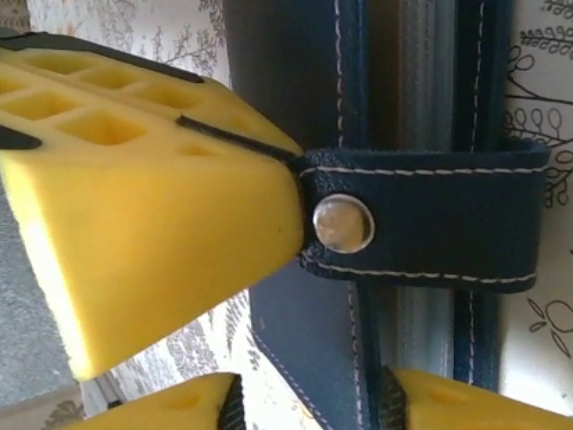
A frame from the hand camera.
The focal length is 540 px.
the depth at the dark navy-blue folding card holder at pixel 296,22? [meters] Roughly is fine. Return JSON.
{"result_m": 0.09}
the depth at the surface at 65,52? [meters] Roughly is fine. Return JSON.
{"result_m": 0.11}
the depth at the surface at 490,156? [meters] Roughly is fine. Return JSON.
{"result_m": 0.07}
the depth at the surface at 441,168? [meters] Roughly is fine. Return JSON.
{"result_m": 0.07}
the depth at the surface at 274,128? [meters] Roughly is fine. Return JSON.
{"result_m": 0.09}
